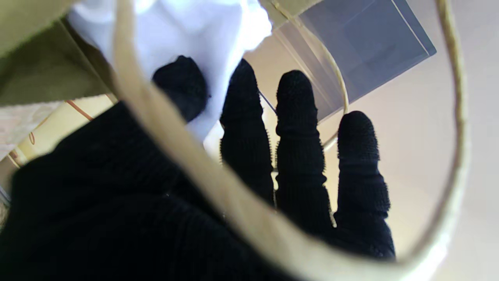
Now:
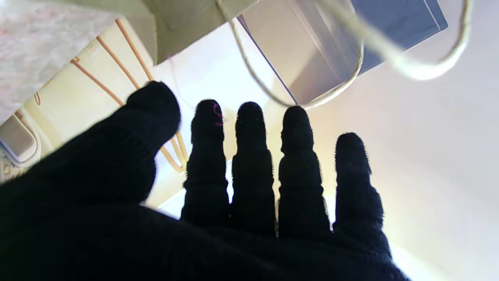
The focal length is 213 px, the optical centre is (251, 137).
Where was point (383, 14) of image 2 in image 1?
[371, 43]
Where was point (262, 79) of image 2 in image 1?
hidden
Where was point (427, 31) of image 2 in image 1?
[416, 58]
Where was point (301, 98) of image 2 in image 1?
hidden
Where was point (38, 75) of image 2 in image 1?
[32, 117]
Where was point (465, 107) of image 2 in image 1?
[463, 129]
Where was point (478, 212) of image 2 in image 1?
[490, 237]
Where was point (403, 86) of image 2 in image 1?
[397, 111]
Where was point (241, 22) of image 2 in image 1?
hidden
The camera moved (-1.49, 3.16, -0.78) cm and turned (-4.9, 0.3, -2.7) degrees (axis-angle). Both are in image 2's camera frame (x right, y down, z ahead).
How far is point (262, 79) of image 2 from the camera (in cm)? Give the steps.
In image 1: hidden, so can't triangulate
Estimated depth ~ 50.5 cm
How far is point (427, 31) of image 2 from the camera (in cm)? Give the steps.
In image 1: (416, 58)
Lens distortion: small
With the camera's turn undone = (416, 58) rotated by (4.9, -0.3, 2.7) degrees = (424, 45)
Parallax in y = 45 - 31 = 14 px
Pixels from centre = 45 - 137 = -92 px
Depth = (focal length * move down - pixels from centre * move ahead) / parallax = (213 * 3.16 - (-92) * (-0.78)) / 14 = (673.08 - 71.76) / 14 = 601.32 / 14 = 43.0 cm
